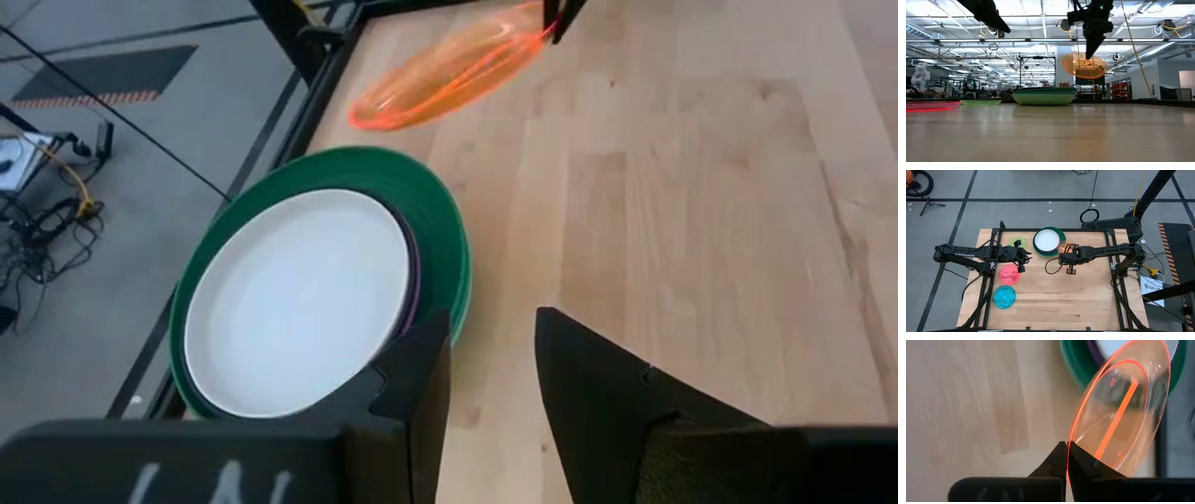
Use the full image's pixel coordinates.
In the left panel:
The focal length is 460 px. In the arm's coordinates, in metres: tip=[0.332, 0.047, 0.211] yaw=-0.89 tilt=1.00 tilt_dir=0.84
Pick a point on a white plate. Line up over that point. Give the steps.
White plate: at (297, 302)
Spot straight below the gripper: (560, 487)
Offset right in the image ≈ -0.182 m
Offset up in the image ≈ 0.132 m
Image right, in the arm's axes = (cos(yaw), sin(yaw)) = (cos(-0.89), sin(-0.89)) = (0.629, -0.777)
Image up, in the arm's axes = (-sin(yaw), cos(yaw)) = (0.777, 0.629)
Move = offset right × image right + offset up × image up = -0.182 × (0.629, -0.777) + 0.132 × (0.777, 0.629) = (-0.012, 0.224) m
New position = tip + move = (0.332, 0.047) + (-0.012, 0.224) = (0.320, 0.271) m
Length of the move = √((-0.012)² + 0.224²) = 0.224 m
Lined up already (within 0.02 m)? 0.224 ≥ 0.02, so no
